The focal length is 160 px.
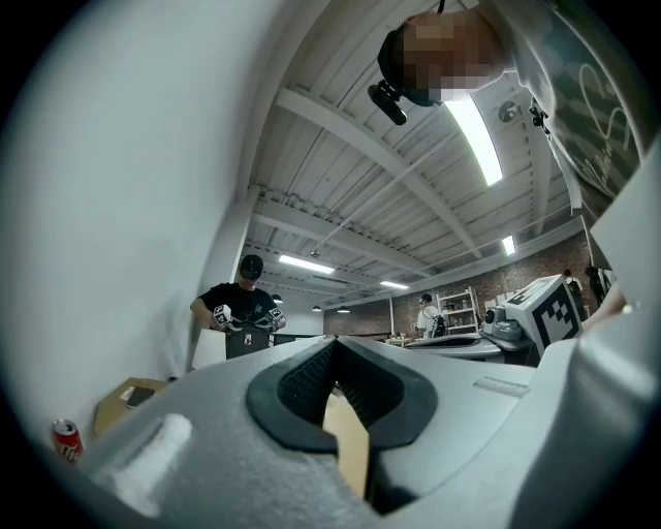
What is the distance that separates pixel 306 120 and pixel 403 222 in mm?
2309

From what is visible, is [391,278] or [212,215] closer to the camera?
[212,215]

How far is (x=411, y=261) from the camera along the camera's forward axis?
12.979 ft

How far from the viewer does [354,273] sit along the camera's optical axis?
16.262 ft

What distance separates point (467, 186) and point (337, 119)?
2.122m

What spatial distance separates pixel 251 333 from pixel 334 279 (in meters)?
4.174

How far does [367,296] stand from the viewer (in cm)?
547.7

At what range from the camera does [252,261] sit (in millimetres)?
1036

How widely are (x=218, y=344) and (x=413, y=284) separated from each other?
5.281 m

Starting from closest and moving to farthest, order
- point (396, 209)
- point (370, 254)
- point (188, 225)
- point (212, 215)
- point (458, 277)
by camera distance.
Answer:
1. point (188, 225)
2. point (212, 215)
3. point (396, 209)
4. point (370, 254)
5. point (458, 277)

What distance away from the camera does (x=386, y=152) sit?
1278 millimetres

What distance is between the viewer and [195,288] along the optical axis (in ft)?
3.486

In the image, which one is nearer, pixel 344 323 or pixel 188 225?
pixel 188 225

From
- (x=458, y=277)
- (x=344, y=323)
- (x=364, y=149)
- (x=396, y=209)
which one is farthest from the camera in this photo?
(x=344, y=323)

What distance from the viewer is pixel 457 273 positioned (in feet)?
13.224

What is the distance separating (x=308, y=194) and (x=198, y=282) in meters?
1.829

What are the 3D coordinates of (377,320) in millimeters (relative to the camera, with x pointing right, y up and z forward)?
(1553, -2003, 5017)

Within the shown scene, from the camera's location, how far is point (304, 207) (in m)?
2.470

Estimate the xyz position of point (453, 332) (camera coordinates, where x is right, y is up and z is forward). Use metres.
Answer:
(3.615, -2.081, 3.705)

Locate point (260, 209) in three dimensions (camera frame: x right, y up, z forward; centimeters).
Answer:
(-106.6, 79.5, 215.8)

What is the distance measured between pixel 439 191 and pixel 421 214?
55.9 centimetres

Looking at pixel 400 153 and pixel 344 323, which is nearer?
pixel 400 153

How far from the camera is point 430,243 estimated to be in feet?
10.902
